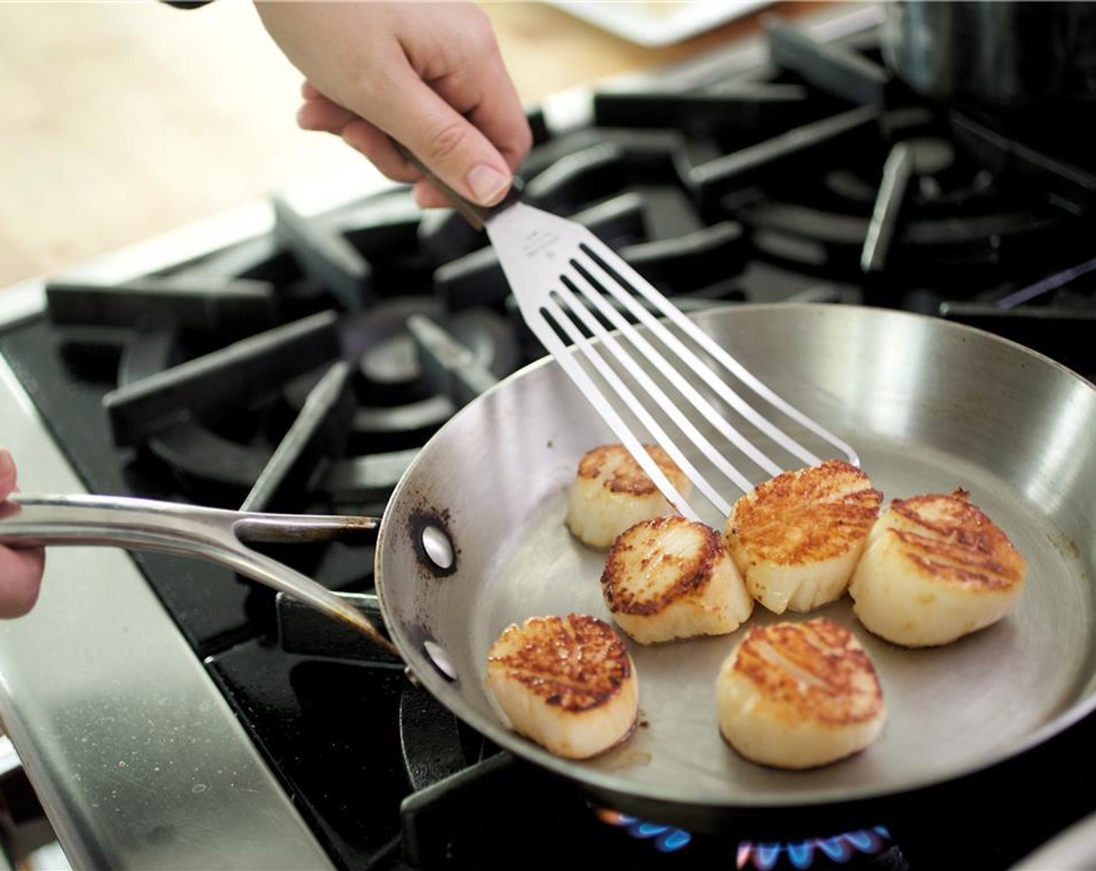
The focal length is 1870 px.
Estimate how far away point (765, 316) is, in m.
0.65
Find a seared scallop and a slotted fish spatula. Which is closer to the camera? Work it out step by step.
Seared scallop: pixel (936, 571), depth ≈ 54.6 cm
Slotted fish spatula: pixel (638, 359), depth ≈ 64.7 cm
Depths: 54.6 < 64.7
Closer: seared scallop
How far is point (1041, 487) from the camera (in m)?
0.61
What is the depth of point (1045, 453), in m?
0.61
